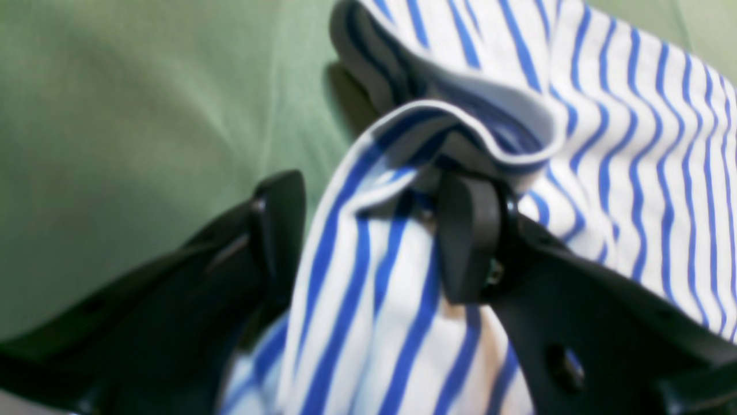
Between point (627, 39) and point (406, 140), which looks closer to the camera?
point (406, 140)

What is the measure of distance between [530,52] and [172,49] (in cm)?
14.7

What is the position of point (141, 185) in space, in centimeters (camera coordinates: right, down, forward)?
(-8.0, -0.9, 10.7)

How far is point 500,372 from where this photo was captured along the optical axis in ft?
0.337

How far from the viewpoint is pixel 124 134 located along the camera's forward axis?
11.0 centimetres

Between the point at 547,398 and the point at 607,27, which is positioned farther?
the point at 607,27

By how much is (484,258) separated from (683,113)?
0.560ft

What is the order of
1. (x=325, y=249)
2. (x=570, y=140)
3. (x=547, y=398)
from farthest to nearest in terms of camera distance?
1. (x=570, y=140)
2. (x=325, y=249)
3. (x=547, y=398)

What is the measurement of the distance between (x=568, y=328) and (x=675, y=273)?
131 millimetres

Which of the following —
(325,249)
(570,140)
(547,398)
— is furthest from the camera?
(570,140)

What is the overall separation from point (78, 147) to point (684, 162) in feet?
0.890

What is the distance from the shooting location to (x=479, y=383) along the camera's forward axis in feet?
0.331

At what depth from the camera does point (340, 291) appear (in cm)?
9.5

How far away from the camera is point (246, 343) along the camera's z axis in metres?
0.093

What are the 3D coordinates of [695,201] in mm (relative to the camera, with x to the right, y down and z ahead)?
(166, -5, 159)

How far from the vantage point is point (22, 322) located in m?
0.092

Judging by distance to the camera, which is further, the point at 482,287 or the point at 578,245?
the point at 578,245

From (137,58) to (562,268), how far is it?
15.5 centimetres

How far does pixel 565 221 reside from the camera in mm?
117

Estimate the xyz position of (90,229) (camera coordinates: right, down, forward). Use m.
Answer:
(-0.093, 0.006, 0.101)

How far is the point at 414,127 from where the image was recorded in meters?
0.099

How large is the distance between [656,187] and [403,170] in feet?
0.456

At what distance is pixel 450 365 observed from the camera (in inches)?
3.91
